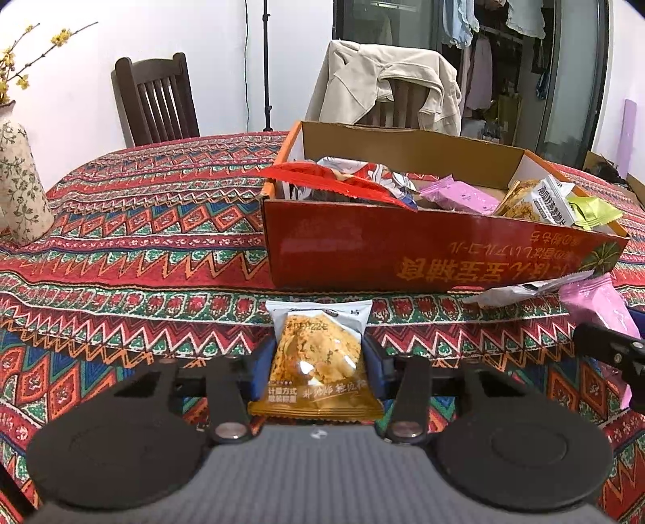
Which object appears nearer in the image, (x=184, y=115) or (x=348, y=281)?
(x=348, y=281)

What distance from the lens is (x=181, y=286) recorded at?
213 mm

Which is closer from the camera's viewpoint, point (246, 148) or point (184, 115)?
point (246, 148)

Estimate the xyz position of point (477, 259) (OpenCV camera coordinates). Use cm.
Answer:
(10.9, -0.6, 18.9)

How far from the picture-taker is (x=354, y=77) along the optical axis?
91.5 centimetres

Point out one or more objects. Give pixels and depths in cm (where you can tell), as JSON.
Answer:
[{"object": "orange cracker packet", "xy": [317, 362], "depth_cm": 13.3}, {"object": "floral vase", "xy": [20, 193]}, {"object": "patterned tablecloth", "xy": [141, 242], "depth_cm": 26.0}, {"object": "beige jacket", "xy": [387, 84], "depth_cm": 93.6}, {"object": "dark wooden chair", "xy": [157, 100], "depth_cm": 70.5}, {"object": "red cardboard box", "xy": [403, 258], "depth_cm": 19.1}]

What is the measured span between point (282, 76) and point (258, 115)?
274mm

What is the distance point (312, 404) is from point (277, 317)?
50 mm

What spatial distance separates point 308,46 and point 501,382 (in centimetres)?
185.5

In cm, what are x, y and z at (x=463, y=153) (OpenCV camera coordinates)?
(19.4, -15.5, 35.3)

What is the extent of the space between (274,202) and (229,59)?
4.844 ft

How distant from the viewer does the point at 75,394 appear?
13.2 cm

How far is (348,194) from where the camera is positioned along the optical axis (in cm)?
17.1

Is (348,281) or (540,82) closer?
(348,281)

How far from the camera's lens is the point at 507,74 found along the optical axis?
101.39 inches

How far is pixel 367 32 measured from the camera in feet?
4.79

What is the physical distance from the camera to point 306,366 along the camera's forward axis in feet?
0.43

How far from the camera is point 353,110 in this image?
38.18 inches
